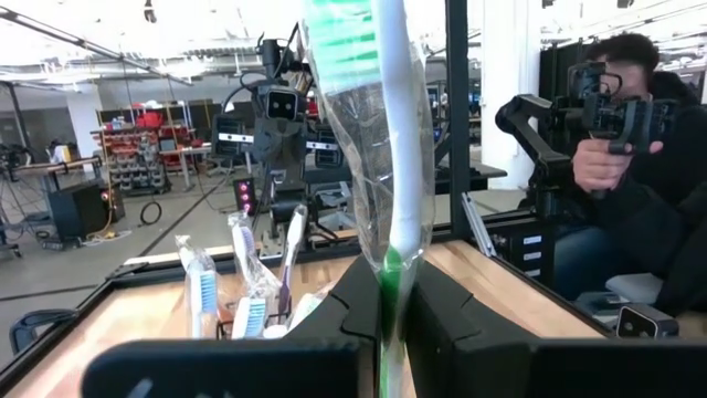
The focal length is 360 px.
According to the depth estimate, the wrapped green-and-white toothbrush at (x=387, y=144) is 7.9 cm from the camera.
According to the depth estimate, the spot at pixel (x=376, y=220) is 8.4 cm from the camera.
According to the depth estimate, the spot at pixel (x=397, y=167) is 7.9 cm from the camera.
